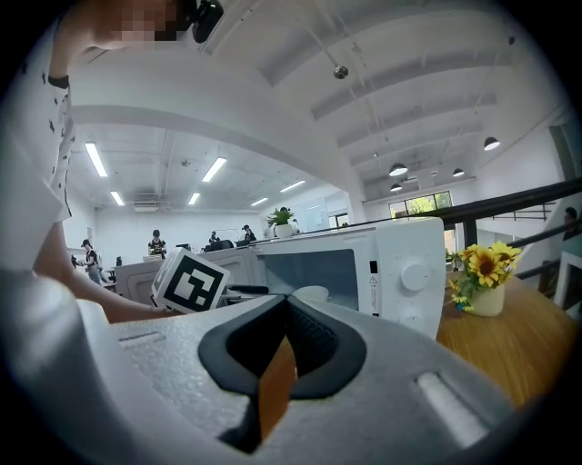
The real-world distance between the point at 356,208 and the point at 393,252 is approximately 5.118 metres.
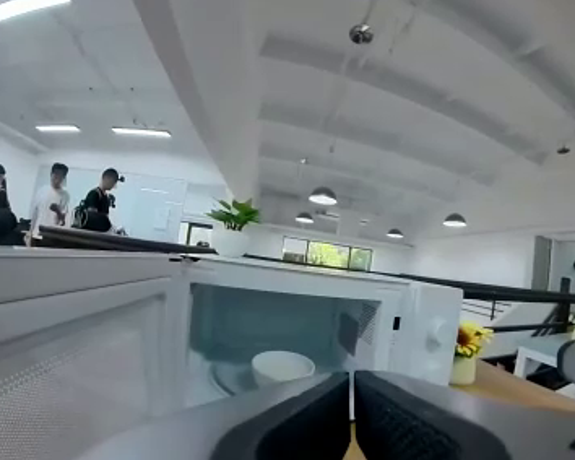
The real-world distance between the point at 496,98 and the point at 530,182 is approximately 2.789 metres.
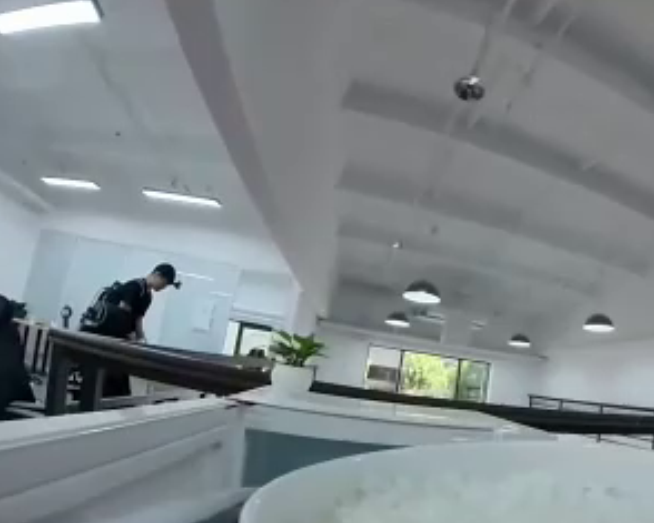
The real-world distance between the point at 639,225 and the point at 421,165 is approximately 3.246 metres.
